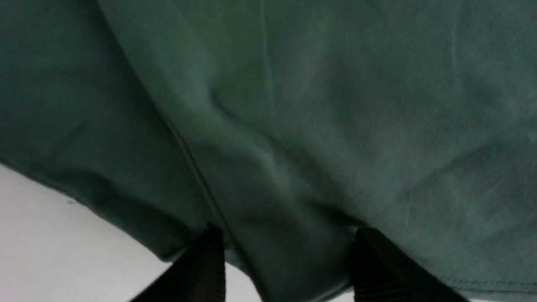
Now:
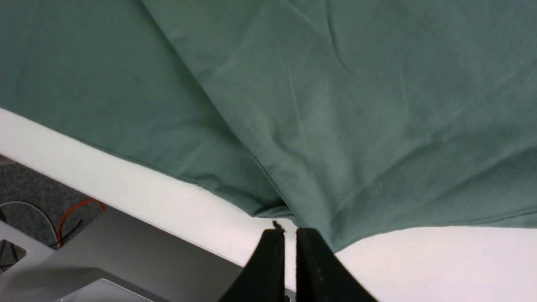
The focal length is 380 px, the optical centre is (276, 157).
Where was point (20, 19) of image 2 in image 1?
out of view
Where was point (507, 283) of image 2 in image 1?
out of view
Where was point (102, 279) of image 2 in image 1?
out of view
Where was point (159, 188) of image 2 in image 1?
out of view
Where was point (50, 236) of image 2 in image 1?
out of view
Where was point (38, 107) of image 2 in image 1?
out of view
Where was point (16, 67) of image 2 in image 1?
out of view
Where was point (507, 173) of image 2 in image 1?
out of view
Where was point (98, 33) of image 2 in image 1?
out of view
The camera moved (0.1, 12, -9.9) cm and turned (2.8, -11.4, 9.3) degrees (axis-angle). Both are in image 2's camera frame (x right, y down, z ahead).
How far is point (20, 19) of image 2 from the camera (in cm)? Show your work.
Same point in image 1: out of view, so can't triangulate
Depth by eye ≈ 28.2 cm
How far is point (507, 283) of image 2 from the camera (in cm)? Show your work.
Same point in image 1: out of view, so can't triangulate
Depth by eye ≈ 22.7 cm
